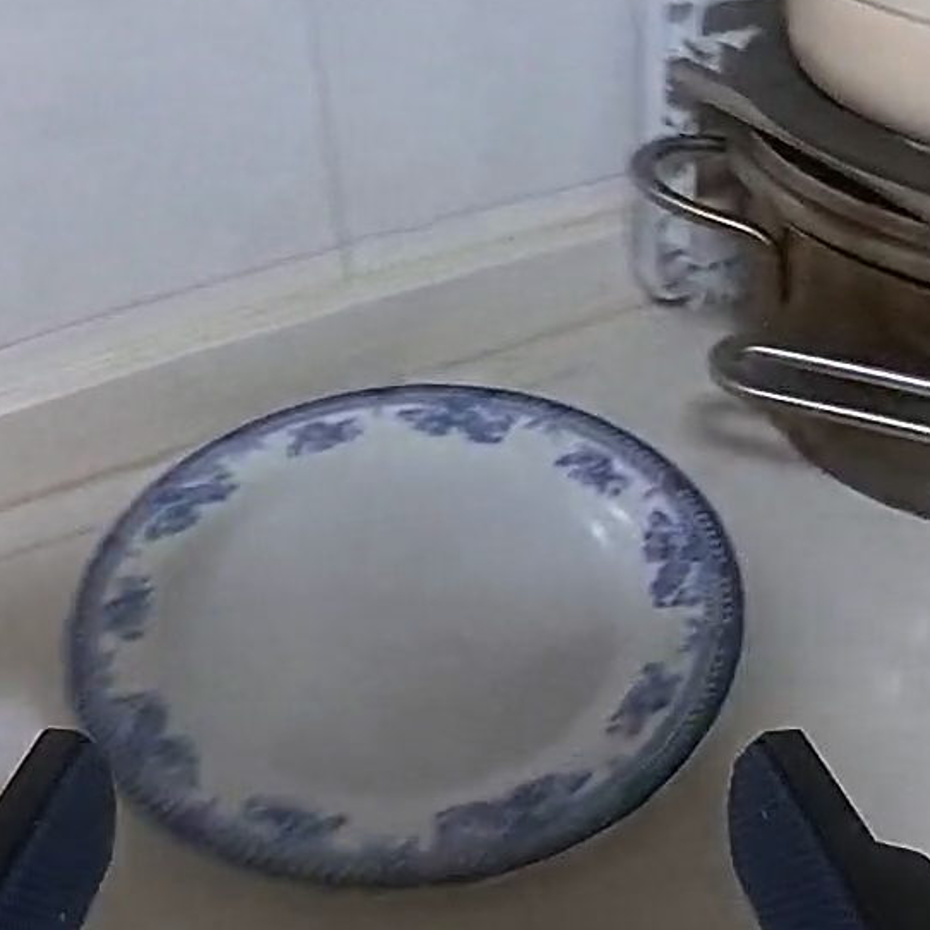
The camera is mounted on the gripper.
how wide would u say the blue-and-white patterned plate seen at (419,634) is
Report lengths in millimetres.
215 mm wide.

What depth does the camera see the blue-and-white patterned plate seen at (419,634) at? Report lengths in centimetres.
That's 33.6 cm.

